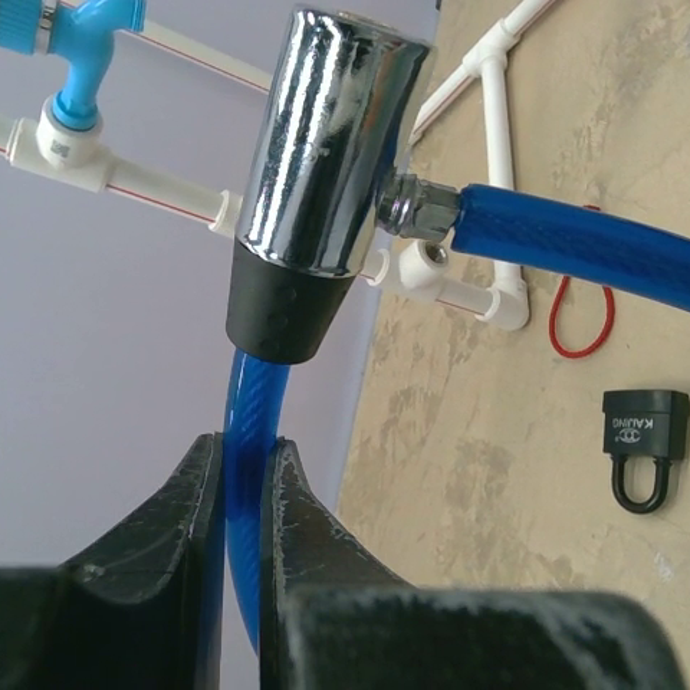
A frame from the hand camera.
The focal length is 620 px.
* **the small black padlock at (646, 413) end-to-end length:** 8.6cm.
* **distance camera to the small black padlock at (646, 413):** 43.6cm.
